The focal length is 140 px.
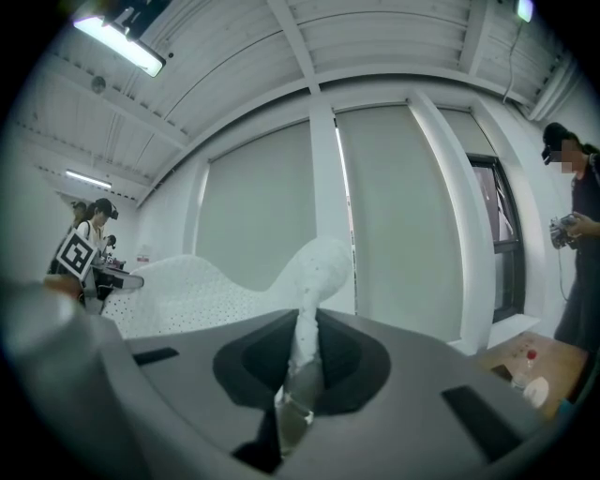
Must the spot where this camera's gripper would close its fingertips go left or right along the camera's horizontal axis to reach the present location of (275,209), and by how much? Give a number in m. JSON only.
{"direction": "left", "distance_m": 0.251}

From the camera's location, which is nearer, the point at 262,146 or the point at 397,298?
the point at 397,298

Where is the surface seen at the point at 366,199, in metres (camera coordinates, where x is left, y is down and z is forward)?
(-0.445, -0.293, 0.965)

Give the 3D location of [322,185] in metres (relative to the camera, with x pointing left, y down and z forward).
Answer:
(-0.124, -0.374, 0.935)

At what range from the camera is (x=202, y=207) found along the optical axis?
1.610 meters

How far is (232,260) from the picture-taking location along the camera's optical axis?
1.268 m

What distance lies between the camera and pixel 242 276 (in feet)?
3.940

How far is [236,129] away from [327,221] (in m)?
1.633

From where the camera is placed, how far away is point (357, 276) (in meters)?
0.906

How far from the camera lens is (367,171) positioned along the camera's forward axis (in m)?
0.988

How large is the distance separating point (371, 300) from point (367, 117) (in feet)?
5.278

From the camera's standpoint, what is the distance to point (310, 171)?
1.135 metres

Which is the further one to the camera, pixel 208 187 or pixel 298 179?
pixel 208 187

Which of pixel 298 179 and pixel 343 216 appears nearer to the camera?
pixel 343 216

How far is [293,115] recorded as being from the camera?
122.9 centimetres

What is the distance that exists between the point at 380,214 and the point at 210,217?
1761mm

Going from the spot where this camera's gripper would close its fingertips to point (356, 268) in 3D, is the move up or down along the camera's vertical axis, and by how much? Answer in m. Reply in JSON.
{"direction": "down", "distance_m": 0.146}

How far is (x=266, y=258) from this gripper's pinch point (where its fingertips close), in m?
1.088

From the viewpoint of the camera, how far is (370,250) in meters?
0.904

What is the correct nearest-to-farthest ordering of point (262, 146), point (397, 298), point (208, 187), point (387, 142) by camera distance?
point (397, 298) → point (387, 142) → point (262, 146) → point (208, 187)

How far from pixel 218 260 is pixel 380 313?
1521mm

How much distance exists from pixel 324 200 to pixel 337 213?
131 millimetres

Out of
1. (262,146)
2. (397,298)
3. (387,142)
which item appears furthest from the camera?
(262,146)

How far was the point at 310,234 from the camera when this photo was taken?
104.6 centimetres

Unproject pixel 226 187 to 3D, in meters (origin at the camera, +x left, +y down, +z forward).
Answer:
(0.929, -0.618, 1.489)

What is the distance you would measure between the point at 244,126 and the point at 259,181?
79.8 cm

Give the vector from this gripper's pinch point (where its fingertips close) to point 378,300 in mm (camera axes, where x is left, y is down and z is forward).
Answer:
(-493, 354, 729)
